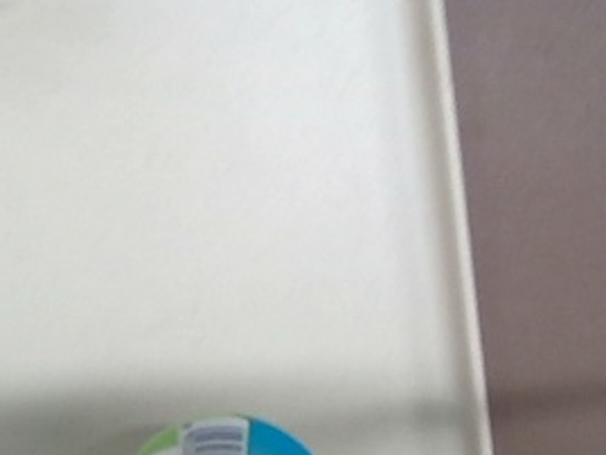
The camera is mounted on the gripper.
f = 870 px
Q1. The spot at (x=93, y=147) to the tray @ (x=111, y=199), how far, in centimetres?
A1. Looks like 1.6 centimetres.

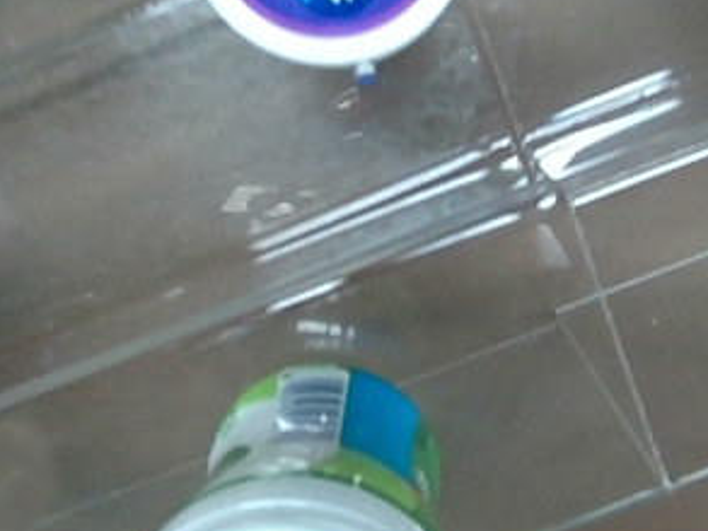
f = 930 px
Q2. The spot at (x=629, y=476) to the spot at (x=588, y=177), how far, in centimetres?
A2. Looks like 12.1 centimetres.

